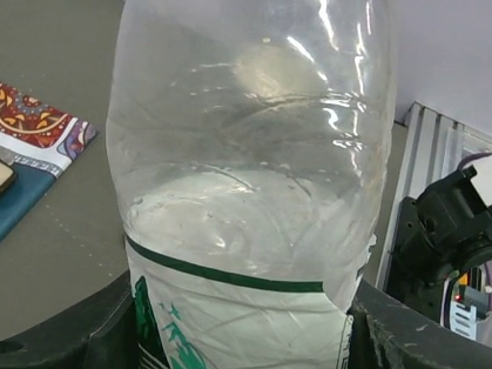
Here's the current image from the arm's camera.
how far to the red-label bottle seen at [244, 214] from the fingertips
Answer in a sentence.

The gap from the gripper tips to the red-label bottle seen at [244, 214] is around 7.5 centimetres.

